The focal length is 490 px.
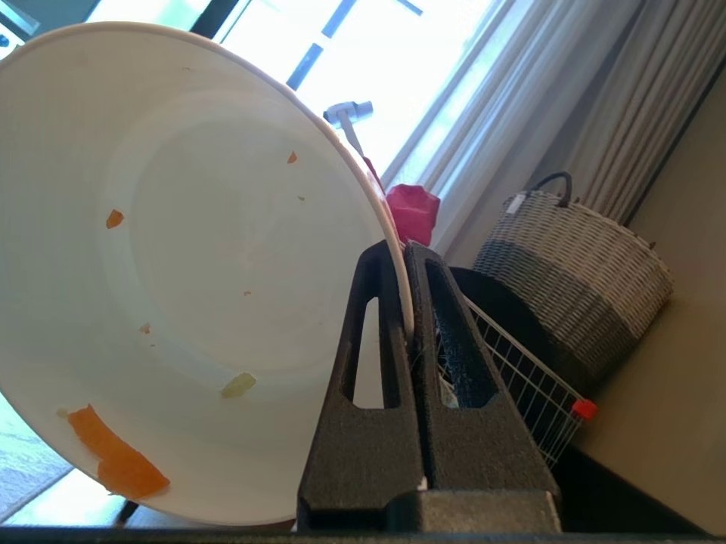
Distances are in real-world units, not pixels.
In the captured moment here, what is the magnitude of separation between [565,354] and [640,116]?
73.3 centimetres

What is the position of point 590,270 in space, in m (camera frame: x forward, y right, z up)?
(0.939, 0.438, 0.004)

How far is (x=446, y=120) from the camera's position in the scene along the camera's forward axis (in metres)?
1.367

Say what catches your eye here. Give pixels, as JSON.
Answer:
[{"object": "dish", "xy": [125, 287]}]

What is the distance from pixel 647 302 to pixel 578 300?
15.0cm

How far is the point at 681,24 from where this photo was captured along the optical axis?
49.57 inches

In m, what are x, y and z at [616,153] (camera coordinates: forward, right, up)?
(1.269, 0.663, 0.311)

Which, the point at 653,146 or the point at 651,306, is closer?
the point at 651,306

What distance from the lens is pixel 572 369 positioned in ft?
3.095

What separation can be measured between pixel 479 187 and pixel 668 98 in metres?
0.557

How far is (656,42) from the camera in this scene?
1.261 m

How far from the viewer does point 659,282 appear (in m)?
0.959

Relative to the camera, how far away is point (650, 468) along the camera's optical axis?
0.848m

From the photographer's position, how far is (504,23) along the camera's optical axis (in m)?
1.365

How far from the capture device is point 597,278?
3.068 ft

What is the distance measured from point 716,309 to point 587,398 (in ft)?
0.949

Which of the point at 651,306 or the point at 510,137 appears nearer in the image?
the point at 651,306

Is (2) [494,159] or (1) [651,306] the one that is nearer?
(1) [651,306]
